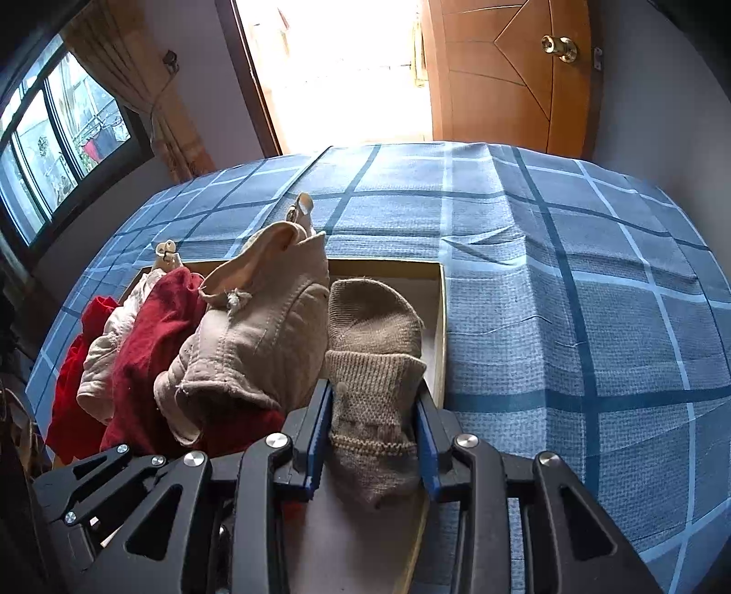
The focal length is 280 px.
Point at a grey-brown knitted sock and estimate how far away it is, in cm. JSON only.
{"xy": [371, 366], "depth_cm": 10.1}
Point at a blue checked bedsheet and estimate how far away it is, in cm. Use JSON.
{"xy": [571, 297], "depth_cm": 14.0}
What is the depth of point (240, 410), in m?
0.10
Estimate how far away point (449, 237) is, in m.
0.19
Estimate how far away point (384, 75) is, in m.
1.48
